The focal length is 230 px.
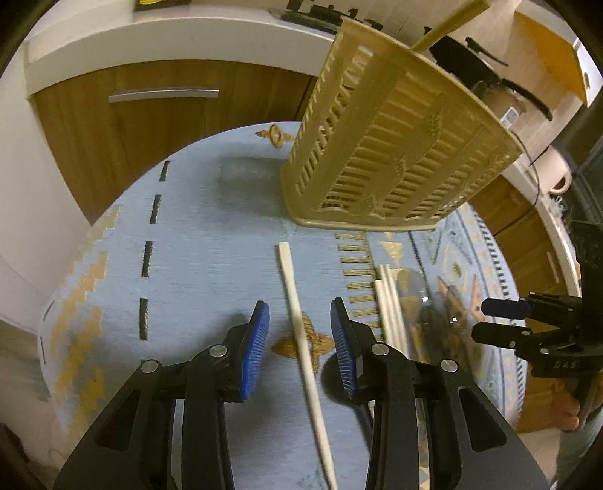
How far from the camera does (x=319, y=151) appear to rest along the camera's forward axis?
13.4 cm

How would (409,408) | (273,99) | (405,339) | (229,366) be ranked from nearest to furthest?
1. (409,408)
2. (229,366)
3. (405,339)
4. (273,99)

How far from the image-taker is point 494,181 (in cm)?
44.3

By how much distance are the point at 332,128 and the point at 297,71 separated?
0.497 ft

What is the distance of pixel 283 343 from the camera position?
142 millimetres

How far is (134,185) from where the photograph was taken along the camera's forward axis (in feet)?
0.51

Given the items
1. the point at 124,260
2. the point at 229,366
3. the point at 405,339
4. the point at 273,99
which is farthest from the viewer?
the point at 273,99

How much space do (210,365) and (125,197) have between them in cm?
16.2

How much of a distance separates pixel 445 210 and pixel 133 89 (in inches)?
15.01

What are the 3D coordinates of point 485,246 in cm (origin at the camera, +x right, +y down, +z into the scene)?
(29.4, -0.6, 28.3)

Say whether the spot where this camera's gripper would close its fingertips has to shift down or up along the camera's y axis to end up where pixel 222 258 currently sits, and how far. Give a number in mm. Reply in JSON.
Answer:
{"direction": "up", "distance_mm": 29}

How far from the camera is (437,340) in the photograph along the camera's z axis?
0.588ft

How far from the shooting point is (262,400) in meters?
0.12

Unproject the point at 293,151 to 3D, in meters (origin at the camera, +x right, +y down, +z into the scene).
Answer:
(-0.006, -0.082, 0.181)

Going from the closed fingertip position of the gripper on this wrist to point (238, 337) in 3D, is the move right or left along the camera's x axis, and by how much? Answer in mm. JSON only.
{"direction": "left", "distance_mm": 26}

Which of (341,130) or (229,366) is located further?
(341,130)

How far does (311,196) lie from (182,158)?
12.7 centimetres

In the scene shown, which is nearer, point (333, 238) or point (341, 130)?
point (341, 130)

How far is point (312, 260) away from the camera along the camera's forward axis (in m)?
0.18

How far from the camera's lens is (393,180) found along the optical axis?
0.483 feet

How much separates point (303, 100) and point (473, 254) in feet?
1.00

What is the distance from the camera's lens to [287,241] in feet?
0.58

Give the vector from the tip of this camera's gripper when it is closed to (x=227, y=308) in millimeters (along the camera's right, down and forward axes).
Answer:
(-47, 3, 11)

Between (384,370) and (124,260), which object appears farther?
(124,260)

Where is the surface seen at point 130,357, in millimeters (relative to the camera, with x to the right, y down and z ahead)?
(-107, 67, 105)

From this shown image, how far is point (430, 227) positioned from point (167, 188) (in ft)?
0.89

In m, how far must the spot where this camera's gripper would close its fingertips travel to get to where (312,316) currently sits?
0.03
